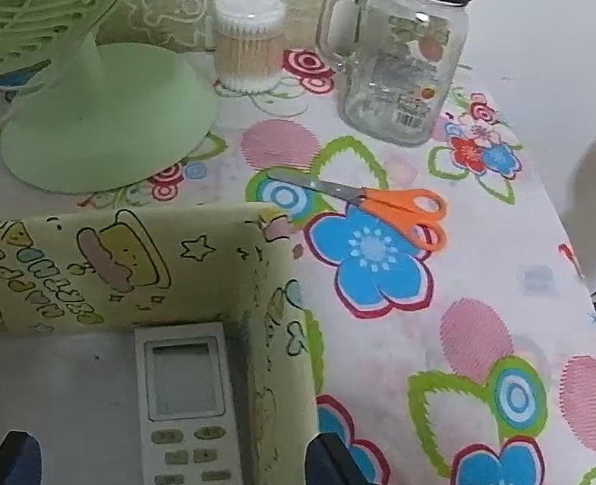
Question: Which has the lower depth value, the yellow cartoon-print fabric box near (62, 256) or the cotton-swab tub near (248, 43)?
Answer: The yellow cartoon-print fabric box.

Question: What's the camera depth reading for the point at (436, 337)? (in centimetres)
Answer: 26.6cm.

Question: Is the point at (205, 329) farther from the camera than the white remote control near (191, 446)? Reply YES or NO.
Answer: YES.

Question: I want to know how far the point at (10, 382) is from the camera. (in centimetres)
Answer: 20.4cm.

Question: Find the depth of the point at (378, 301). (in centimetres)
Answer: 27.5cm.

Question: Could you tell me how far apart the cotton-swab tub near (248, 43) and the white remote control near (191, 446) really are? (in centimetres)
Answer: 28.6cm.

